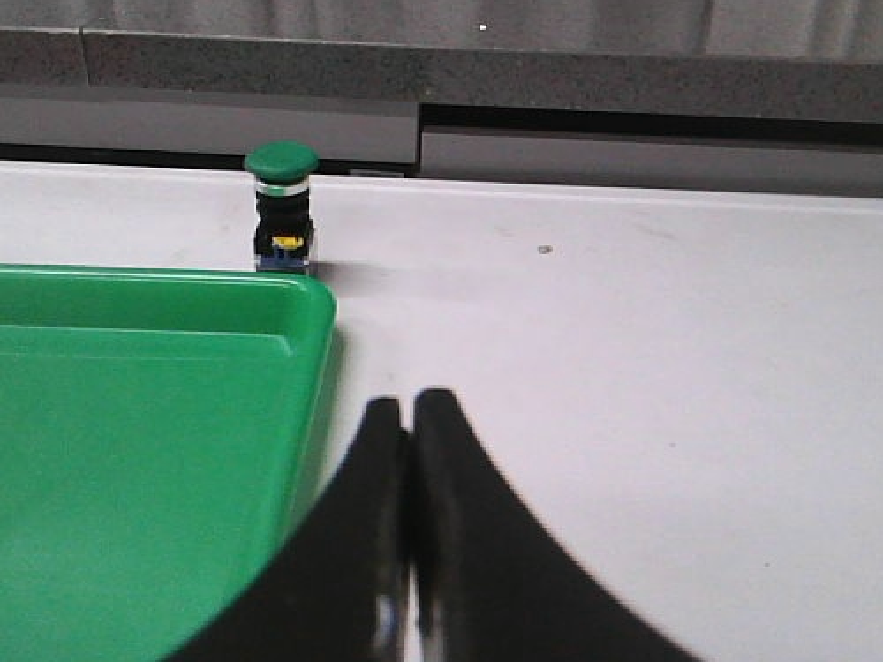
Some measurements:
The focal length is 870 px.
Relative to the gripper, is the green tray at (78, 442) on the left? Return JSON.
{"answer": true}
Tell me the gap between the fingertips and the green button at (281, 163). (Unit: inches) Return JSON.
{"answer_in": 13}
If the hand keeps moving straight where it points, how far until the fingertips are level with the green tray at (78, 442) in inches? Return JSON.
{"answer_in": 9}
